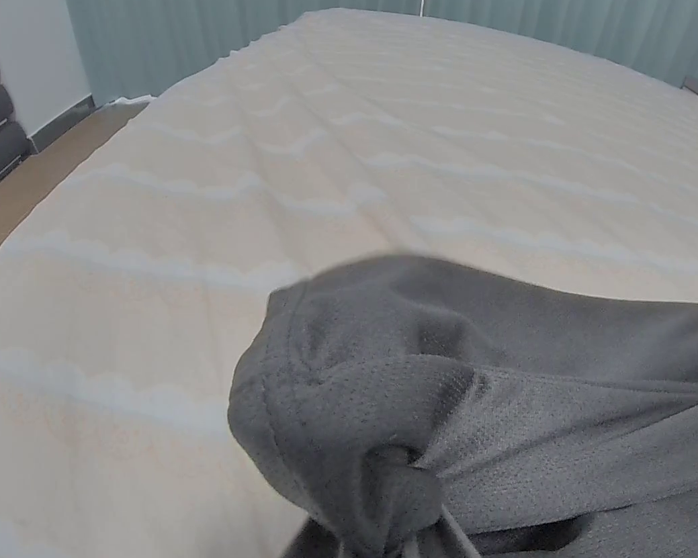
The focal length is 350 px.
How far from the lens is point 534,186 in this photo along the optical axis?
24.9 centimetres

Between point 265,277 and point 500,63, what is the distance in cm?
63.1

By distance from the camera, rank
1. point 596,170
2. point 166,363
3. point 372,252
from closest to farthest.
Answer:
point 166,363 → point 372,252 → point 596,170

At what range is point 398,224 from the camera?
7.90 inches

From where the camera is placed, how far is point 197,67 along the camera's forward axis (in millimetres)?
1459

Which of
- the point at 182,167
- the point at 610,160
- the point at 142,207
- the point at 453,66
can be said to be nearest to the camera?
the point at 142,207

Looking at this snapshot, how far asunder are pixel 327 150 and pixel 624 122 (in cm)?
47.7

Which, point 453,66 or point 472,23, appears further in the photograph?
point 472,23

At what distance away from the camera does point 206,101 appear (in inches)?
13.13

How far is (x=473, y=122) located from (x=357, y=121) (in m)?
0.120

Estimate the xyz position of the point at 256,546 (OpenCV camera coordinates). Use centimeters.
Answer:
(-3.2, 8.7, 9.5)

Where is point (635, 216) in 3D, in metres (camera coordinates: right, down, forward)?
(0.237, -0.056, 0.234)

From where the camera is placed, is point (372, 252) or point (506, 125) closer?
point (372, 252)

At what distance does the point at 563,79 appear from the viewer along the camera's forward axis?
1.764 ft

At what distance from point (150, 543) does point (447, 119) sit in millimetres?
383

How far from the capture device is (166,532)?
0.094 metres

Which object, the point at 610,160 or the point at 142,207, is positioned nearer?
the point at 142,207

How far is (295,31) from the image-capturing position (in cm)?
64.9

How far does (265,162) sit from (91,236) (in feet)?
0.423

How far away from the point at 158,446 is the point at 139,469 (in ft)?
0.037

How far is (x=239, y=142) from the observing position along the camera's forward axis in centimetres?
26.9

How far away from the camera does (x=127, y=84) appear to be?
4.947ft

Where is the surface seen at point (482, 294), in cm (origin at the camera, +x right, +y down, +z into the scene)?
(6.4, 0.7, 16.0)
